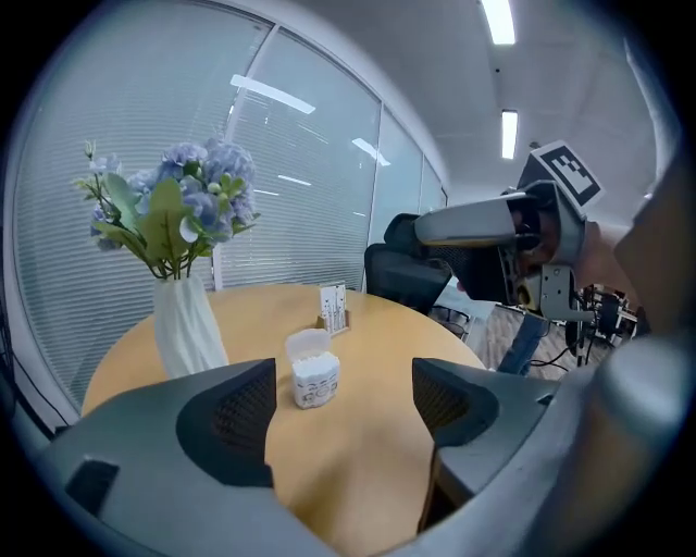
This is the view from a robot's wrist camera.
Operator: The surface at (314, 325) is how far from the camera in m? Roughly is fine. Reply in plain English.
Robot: Somewhere near 0.48 m.
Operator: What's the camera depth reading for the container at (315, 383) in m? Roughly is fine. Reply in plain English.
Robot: It's 0.21 m away.
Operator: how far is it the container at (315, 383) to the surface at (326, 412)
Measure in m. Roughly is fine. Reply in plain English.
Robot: My estimate is 0.06 m.
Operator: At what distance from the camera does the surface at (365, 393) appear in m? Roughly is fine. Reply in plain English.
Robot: The depth is 0.26 m.
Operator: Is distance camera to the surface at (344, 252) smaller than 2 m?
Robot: Yes
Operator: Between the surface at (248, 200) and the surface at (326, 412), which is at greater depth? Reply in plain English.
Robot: The surface at (326, 412).
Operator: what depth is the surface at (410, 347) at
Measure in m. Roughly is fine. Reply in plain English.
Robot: About 0.42 m.
